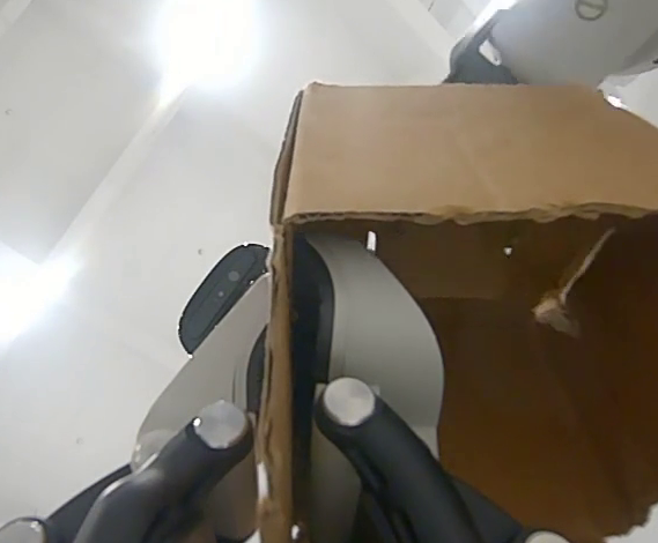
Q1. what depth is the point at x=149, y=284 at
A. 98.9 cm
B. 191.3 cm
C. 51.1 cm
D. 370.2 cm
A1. D

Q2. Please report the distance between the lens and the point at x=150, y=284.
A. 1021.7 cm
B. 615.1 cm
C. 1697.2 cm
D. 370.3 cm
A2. D

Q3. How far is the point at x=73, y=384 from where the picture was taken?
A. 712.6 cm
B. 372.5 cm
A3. B

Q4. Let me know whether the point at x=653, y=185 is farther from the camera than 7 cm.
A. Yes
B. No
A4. A

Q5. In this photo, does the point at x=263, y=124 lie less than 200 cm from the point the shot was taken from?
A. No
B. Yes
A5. A

